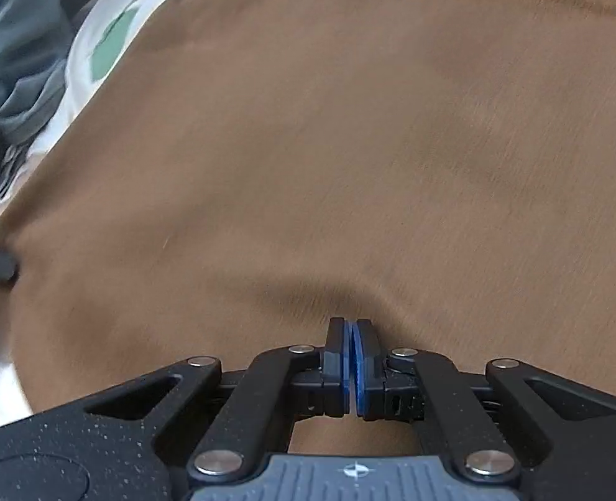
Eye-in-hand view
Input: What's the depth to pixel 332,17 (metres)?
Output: approximately 0.231 m
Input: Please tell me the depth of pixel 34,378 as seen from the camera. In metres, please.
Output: approximately 0.247 m
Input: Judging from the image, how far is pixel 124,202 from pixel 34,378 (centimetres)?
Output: approximately 12.6 cm
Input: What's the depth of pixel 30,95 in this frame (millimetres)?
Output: approximately 394 mm
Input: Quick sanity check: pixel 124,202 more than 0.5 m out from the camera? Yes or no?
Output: no
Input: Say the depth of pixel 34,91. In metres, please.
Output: approximately 0.395 m
